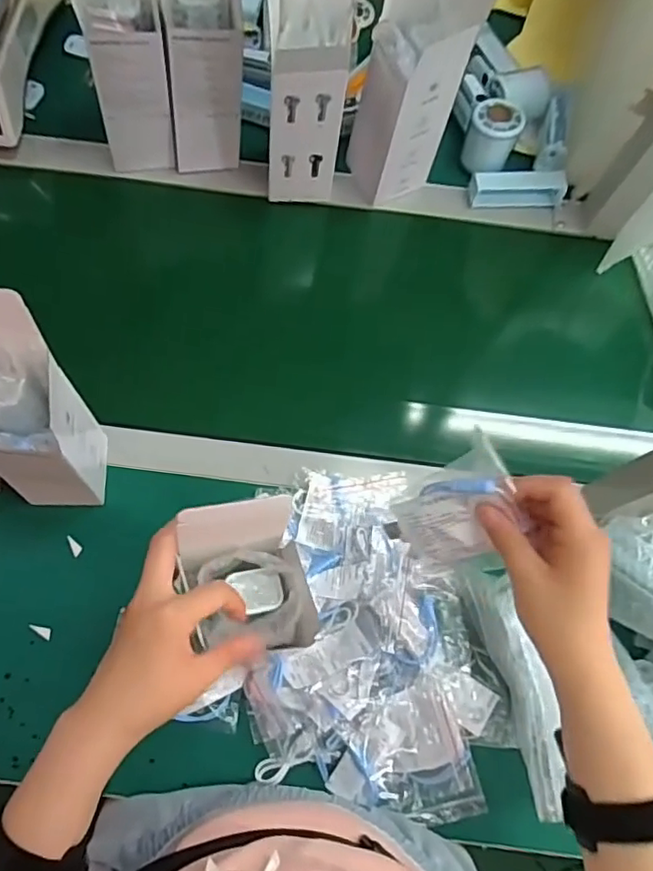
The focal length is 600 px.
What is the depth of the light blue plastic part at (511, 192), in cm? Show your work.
Edge pixels: (467, 189), (567, 189)
Physical size ≈ 11.4 cm
Size in the image = 567 − 467 = 100 px
Distance from the camera = focal length × physical size / size in the image = 600 × 11.4 / 100 = 68.4 cm
